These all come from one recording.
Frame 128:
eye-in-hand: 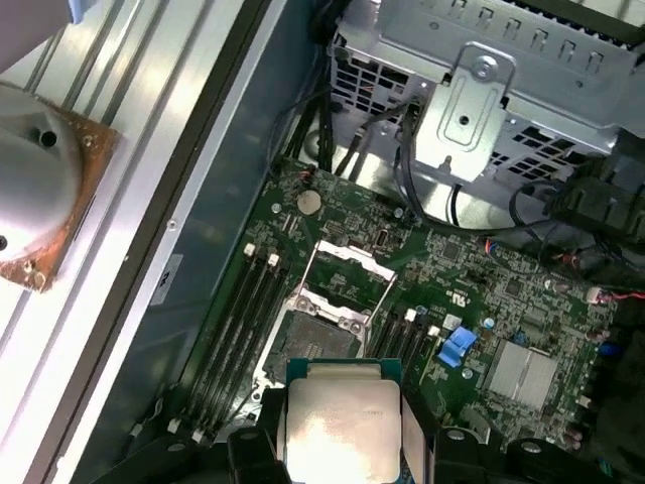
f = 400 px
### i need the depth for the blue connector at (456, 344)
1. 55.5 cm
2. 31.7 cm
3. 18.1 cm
2

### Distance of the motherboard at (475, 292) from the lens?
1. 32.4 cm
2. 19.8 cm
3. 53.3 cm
1

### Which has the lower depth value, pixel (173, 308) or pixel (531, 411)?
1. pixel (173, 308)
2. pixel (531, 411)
1

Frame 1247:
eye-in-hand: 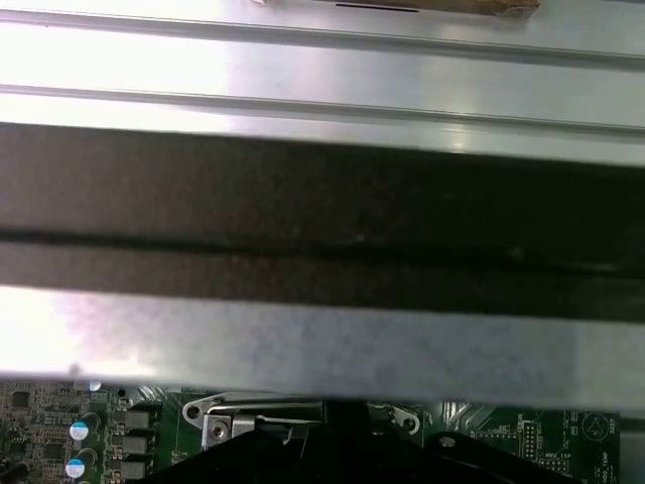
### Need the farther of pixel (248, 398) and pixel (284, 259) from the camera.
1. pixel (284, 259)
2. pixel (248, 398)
2

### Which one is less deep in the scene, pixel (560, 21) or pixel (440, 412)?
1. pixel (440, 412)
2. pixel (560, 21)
1

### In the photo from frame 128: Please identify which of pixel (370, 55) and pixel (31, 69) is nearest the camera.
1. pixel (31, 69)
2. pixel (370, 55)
2

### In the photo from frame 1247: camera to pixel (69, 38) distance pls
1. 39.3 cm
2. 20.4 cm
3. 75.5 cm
2

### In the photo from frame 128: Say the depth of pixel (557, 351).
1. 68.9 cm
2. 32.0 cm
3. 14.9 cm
2

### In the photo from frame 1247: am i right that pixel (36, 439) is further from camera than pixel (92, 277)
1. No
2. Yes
2

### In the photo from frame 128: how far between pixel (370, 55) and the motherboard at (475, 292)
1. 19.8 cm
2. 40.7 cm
1

